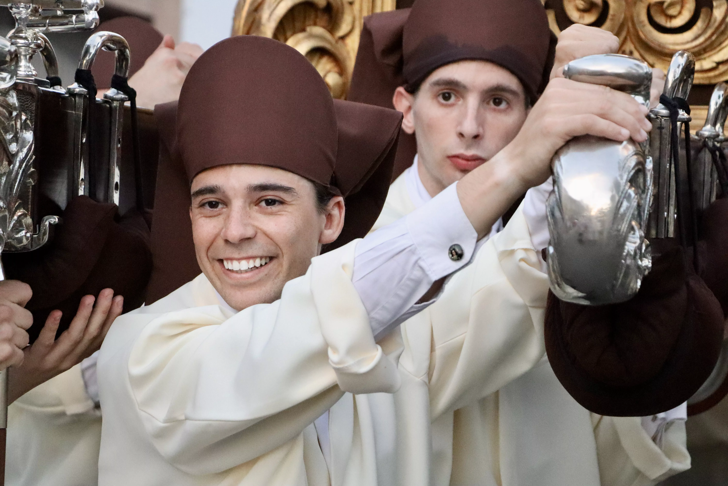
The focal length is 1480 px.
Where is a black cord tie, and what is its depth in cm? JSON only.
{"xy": [675, 159], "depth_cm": 198.4}
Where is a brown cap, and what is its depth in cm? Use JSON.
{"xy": [264, 132], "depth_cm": 228.7}
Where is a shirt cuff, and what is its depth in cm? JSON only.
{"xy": [442, 234], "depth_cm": 186.6}
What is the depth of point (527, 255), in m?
2.138
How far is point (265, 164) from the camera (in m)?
2.290
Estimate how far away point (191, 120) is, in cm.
234.7
